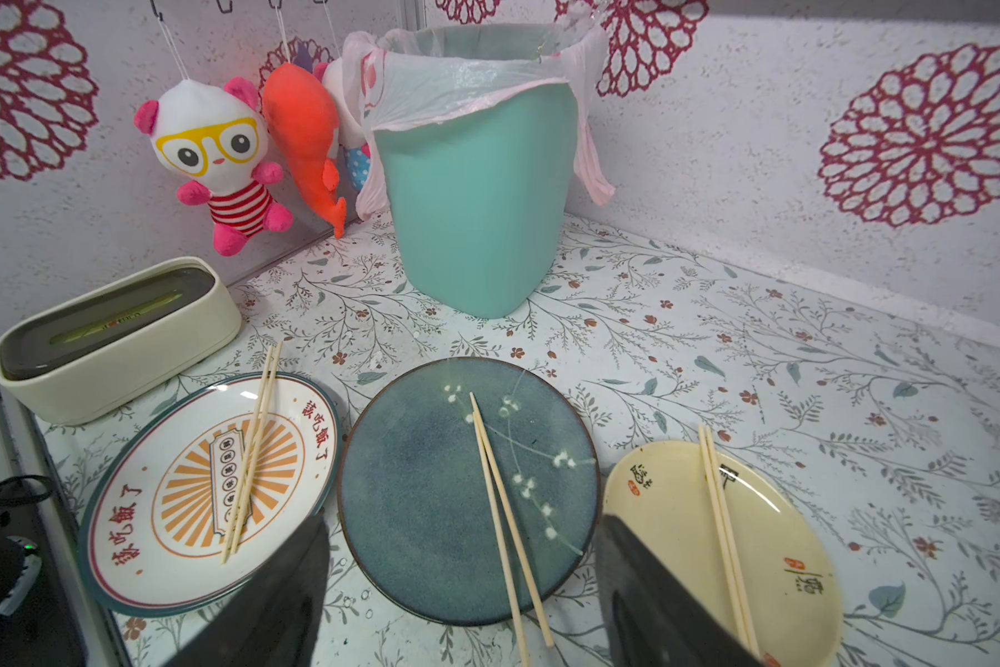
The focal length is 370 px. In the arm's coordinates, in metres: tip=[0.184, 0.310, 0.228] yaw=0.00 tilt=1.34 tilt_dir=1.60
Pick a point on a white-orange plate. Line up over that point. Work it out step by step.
White-orange plate: at (289, 457)
Spot straight below the gripper: below the picture
Offset right in the picture ≈ -0.182 m
Offset up in the picture ≈ 0.151 m
Picture right, in the arm's axes = (cos(yaw), sin(yaw)) = (cos(0.00), sin(0.00)) = (1.000, 0.000)
Picture up, in the arm's axes = (-sin(yaw), cos(yaw)) = (0.000, 1.000)
Move = offset right × picture right + offset up × picture up = -0.182 × (1.000, 0.000) + 0.151 × (0.000, 1.000) = (-0.182, 0.151) m
Goal = tip + move = (0.184, 0.310) + (-0.182, 0.151) = (0.002, 0.461) m
Distance to move = √((-0.182)² + 0.151²) = 0.236 m
Already lined up (within 0.02 m)? 0.236 ≥ 0.02, so no
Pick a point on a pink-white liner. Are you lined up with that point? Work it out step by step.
Pink-white liner: at (453, 81)
Spot straight below the gripper: below the picture
Offset right in the picture ≈ -0.006 m
Offset up in the picture ≈ 0.299 m
Picture right, in the arm's axes = (cos(yaw), sin(yaw)) = (cos(0.00), sin(0.00)) = (1.000, 0.000)
Picture up, in the arm's axes = (-sin(yaw), cos(yaw)) = (0.000, 1.000)
Move = offset right × picture right + offset up × picture up = -0.006 × (1.000, 0.000) + 0.299 × (0.000, 1.000) = (-0.006, 0.299) m
Goal = tip + move = (0.184, 0.310) + (-0.006, 0.299) = (0.178, 0.609) m
Distance to move = √((-0.006)² + 0.299²) = 0.299 m
Lined up (within 0.02 m)? 0.299 ≥ 0.02, so no
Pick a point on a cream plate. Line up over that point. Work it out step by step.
Cream plate: at (667, 521)
Spot straight below the gripper: below the picture
Offset right in the picture ≈ 0.143 m
Offset up in the picture ≈ 0.097 m
Picture right, in the arm's axes = (cos(yaw), sin(yaw)) = (cos(0.00), sin(0.00)) = (1.000, 0.000)
Picture up, in the arm's axes = (-sin(yaw), cos(yaw)) = (0.000, 1.000)
Move = offset right × picture right + offset up × picture up = 0.143 × (1.000, 0.000) + 0.097 × (0.000, 1.000) = (0.143, 0.097) m
Goal = tip + move = (0.184, 0.310) + (0.143, 0.097) = (0.327, 0.407) m
Distance to move = √(0.143² + 0.097²) = 0.173 m
Already lined up (within 0.02 m)? 0.173 ≥ 0.02, so no
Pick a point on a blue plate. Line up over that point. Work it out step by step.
Blue plate: at (501, 514)
Spot straight below the gripper: below the picture
Offset right in the picture ≈ 0.011 m
Offset up in the picture ≈ 0.100 m
Picture right, in the arm's axes = (cos(yaw), sin(yaw)) = (cos(0.00), sin(0.00)) = (1.000, 0.000)
Picture up, in the arm's axes = (-sin(yaw), cos(yaw)) = (0.000, 1.000)
Move = offset right × picture right + offset up × picture up = 0.011 × (1.000, 0.000) + 0.100 × (0.000, 1.000) = (0.011, 0.100) m
Goal = tip + move = (0.184, 0.310) + (0.011, 0.100) = (0.195, 0.410) m
Distance to move = √(0.011² + 0.100²) = 0.101 m
Already lined up (within 0.02 m)? 0.101 ≥ 0.02, so no
